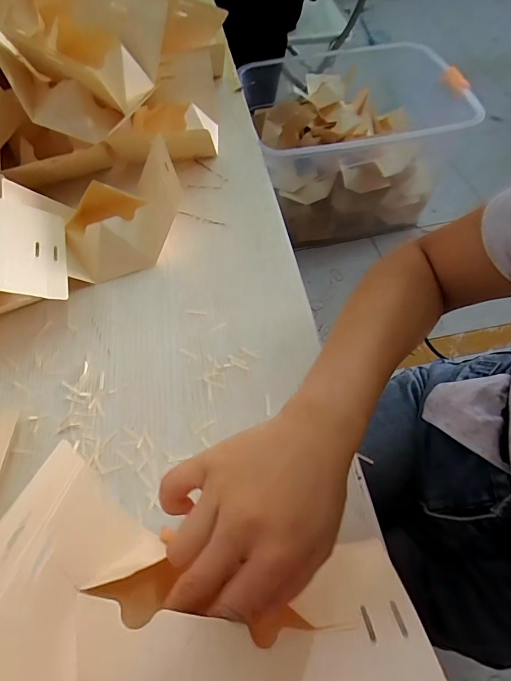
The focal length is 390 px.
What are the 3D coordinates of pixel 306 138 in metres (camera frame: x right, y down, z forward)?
(0.159, -0.632, 1.234)

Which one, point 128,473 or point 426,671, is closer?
point 426,671

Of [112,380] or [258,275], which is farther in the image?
[258,275]

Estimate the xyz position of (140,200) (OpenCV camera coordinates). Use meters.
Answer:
(-0.136, -0.166, 0.468)

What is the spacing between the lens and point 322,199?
4.073 ft

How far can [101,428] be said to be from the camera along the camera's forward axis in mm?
361

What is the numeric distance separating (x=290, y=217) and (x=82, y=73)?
2.929ft

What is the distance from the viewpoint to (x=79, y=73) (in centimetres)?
45.9

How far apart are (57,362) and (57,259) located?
0.108m

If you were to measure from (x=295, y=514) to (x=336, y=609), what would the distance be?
76mm

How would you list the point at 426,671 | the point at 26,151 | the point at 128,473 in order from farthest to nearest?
the point at 26,151 > the point at 128,473 > the point at 426,671

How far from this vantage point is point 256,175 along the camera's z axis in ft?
1.751

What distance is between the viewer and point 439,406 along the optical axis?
0.430m

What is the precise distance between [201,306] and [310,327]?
0.117 metres

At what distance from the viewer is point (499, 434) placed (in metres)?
0.383

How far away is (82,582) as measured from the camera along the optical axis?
0.206 metres

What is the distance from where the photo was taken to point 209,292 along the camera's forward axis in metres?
0.432

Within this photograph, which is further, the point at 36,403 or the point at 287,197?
the point at 287,197

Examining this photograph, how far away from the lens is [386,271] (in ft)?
1.081

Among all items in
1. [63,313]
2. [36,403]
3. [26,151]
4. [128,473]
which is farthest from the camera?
[26,151]

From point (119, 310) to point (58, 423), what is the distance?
13.1 centimetres

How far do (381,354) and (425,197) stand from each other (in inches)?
50.77

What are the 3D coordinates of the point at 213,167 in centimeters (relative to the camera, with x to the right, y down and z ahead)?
(-5.8, -23.7, 53.8)
